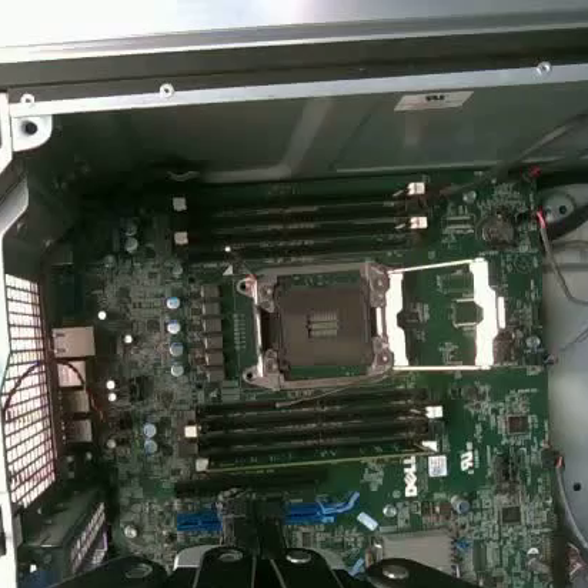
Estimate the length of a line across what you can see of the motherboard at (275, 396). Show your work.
Physical span ≈ 30.5 cm
Opposite edges: (61, 405), (546, 385)
Span in the image = √((546 − 61)² + (405 − 385)²) = 485 px
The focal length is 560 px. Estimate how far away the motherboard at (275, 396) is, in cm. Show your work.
Depth = focal length × physical span / span in the image = 560 × 30.5 / 485 = 35.2 cm
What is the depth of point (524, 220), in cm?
35.4
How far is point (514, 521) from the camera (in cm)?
35.9
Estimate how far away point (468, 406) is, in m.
0.356
